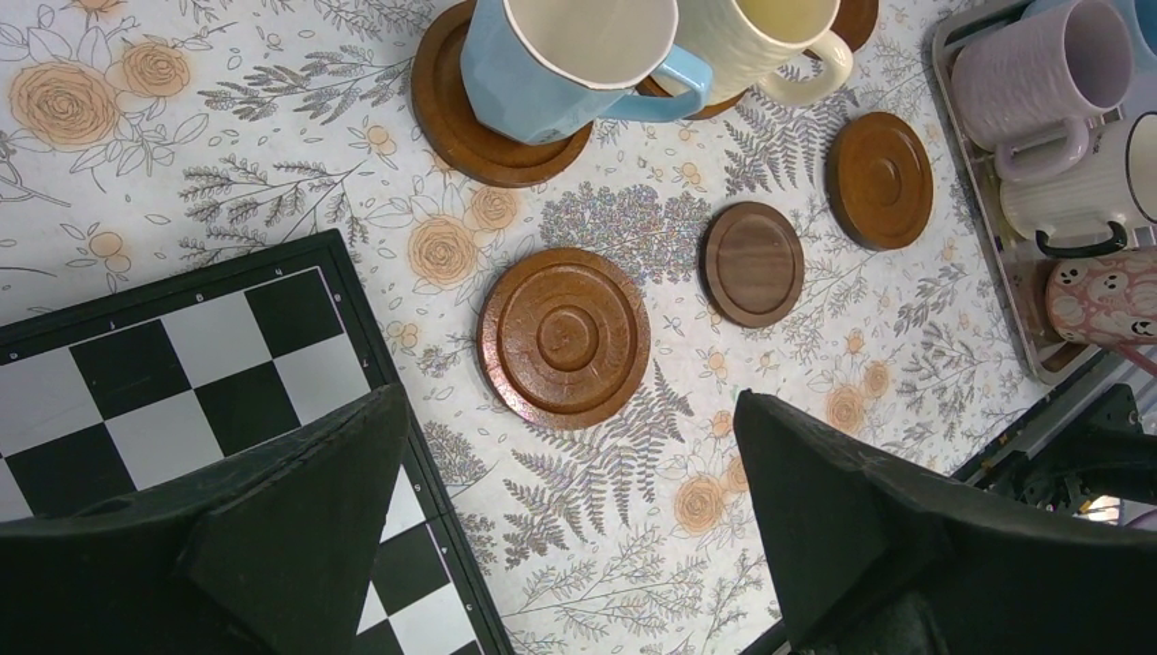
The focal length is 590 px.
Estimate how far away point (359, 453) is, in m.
0.12
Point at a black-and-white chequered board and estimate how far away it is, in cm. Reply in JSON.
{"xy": [171, 374], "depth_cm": 26.5}
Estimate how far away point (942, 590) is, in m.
0.07
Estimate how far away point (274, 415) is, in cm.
28.1
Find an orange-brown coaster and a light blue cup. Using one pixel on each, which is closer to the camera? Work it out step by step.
Orange-brown coaster: pixel (564, 328), depth ≈ 35.8 cm
Light blue cup: pixel (576, 34), depth ≈ 29.7 cm
Comparison: 29.7 < 35.8
Closer: light blue cup
